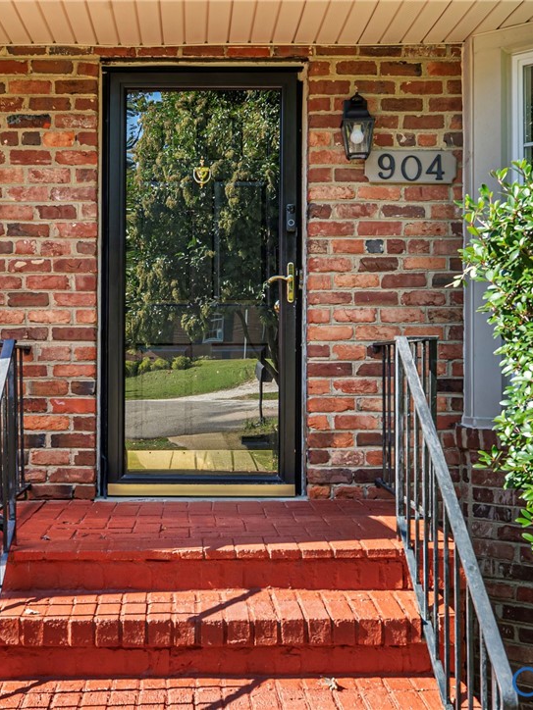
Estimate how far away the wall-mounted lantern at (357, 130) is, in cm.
471.5
